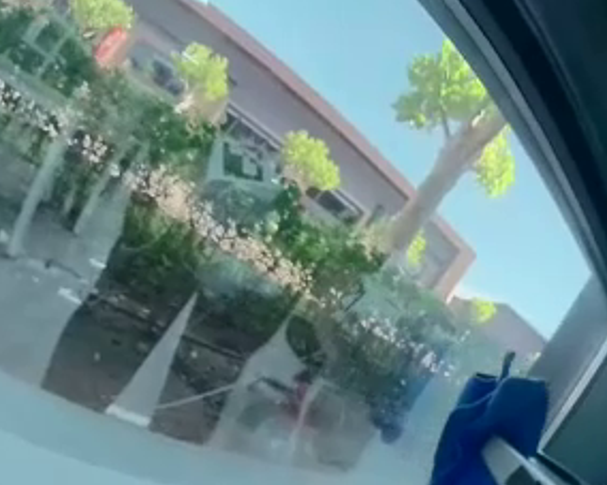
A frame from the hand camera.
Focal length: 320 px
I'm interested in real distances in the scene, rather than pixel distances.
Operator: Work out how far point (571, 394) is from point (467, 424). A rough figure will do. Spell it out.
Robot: Twenty-eight centimetres
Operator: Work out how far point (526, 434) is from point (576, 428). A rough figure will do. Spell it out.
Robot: Twenty-five centimetres
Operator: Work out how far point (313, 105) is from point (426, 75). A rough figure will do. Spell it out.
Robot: Eight centimetres
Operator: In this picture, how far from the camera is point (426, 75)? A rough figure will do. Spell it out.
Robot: Twenty-three centimetres
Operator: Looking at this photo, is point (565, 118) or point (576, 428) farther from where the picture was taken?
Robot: Point (576, 428)
